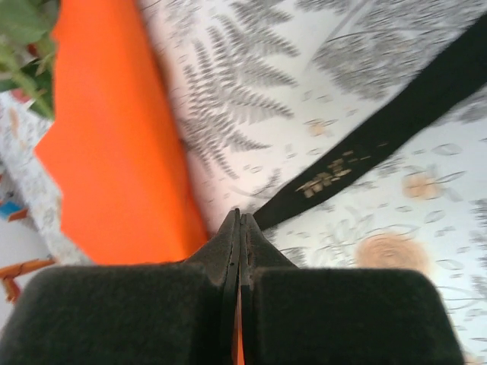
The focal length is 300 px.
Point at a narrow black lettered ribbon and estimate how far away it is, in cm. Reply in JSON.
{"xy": [455, 74], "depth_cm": 13.6}
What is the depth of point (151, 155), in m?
0.250
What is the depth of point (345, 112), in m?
0.173
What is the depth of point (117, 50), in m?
0.235
